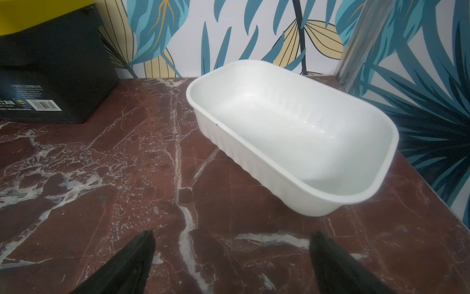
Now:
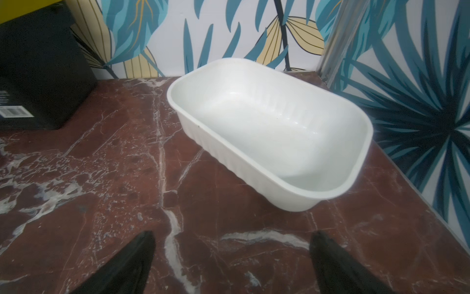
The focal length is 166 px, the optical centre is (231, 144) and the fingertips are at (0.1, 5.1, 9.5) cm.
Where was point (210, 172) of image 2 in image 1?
[225, 172]
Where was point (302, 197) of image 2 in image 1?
[321, 201]
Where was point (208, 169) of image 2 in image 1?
[223, 168]
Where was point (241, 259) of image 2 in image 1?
[255, 261]
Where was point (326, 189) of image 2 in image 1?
[348, 193]
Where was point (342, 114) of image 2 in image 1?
[365, 119]
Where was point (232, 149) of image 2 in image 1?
[251, 147]
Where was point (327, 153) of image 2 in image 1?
[346, 159]
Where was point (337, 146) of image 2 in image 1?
[358, 152]
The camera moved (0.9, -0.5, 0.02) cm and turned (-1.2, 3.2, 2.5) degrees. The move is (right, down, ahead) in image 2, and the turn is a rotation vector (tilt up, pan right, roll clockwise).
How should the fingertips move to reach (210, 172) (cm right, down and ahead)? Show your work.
Match in image 1: (225, 172)
Lens distortion: small
Without the rotation = (225, 172) rotated by (1.2, -3.2, -2.5) degrees = (217, 169)
Parallax in x = 217 - 210 = 7 px, too small to triangulate
Estimated depth ≈ 22.6 cm
Right of the camera ≈ -2.8 cm
Down from the camera ≈ 3.6 cm
Offset = (right, down, depth) - fingertips = (-2.8, 3.6, 22.6) - (0.1, 5.1, 9.5) = (-2.9, -1.5, 13.1) cm
If I closed now, would that point be between the fingertips? no
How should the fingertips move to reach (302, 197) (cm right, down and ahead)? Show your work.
Match in image 1: (321, 201)
Lens distortion: small
Without the rotation = (321, 201) rotated by (1.2, -3.2, -2.5) degrees = (311, 192)
Parallax in x = 311 - 302 = 9 px, too small to triangulate
Estimated depth ≈ 13.9 cm
Right of the camera ≈ 6.0 cm
Down from the camera ≈ 4.2 cm
Offset = (right, down, depth) - fingertips = (6.0, 4.2, 13.9) - (0.1, 5.1, 9.5) = (5.9, -0.9, 4.4) cm
If I closed now, would that point be between the fingertips? no
